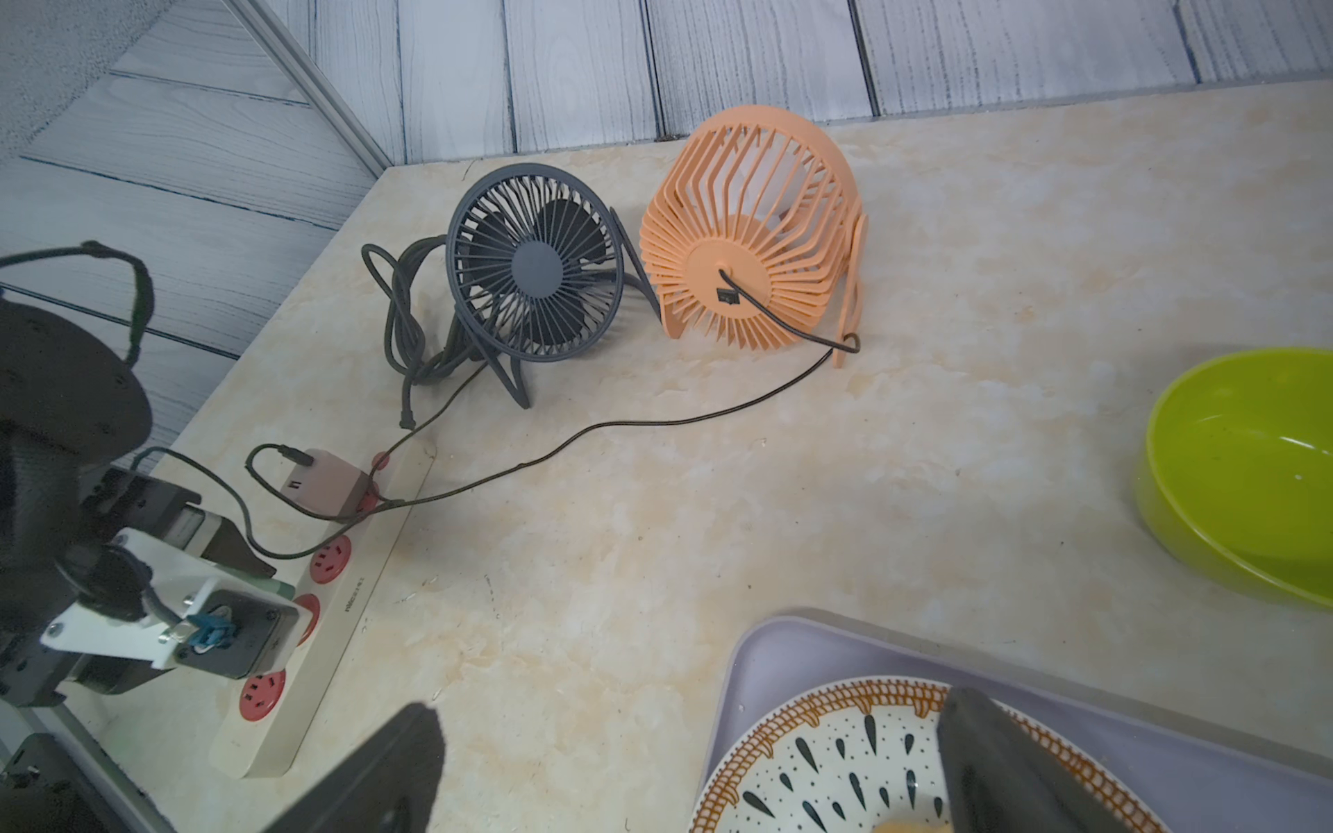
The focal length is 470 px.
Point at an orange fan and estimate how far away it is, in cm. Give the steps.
Location: (750, 230)
Edge pixels: (643, 221), (864, 232)
Apparent size = sqrt((864 - 643)**2 + (232 - 221)**2) = 221 px
Physical size ~ 14.4 cm
Depth = focal length * physical size / apparent size = 470 * 14.4 / 221 = 30.6 cm
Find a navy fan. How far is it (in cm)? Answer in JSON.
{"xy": [533, 262], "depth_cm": 35.0}
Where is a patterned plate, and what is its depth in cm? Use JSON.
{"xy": [829, 765], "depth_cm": 21.7}
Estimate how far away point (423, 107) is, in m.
0.617
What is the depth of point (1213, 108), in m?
0.328
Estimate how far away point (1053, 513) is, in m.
0.252
